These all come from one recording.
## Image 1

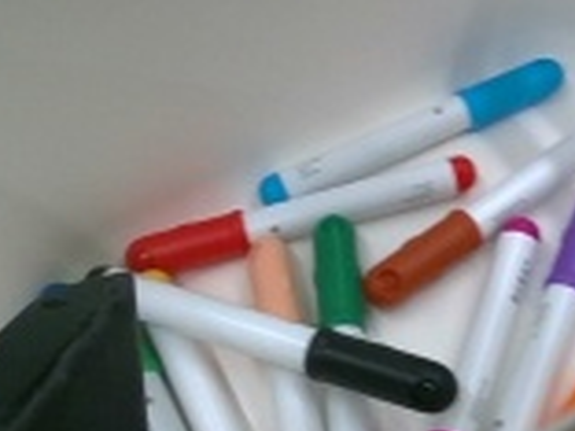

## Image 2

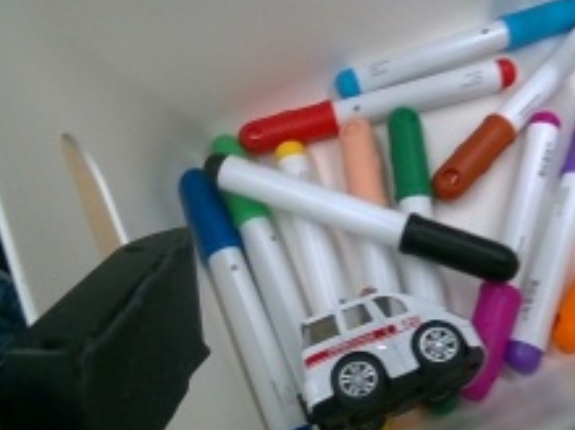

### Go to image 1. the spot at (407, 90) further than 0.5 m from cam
No.

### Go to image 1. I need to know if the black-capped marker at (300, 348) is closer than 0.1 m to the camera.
No.

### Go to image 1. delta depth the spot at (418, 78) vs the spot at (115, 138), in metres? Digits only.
0.046

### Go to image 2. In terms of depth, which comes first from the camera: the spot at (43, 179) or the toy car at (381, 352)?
spot at (43, 179)

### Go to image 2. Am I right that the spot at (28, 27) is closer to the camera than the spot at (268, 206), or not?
Yes.

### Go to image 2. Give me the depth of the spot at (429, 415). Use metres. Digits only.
0.216

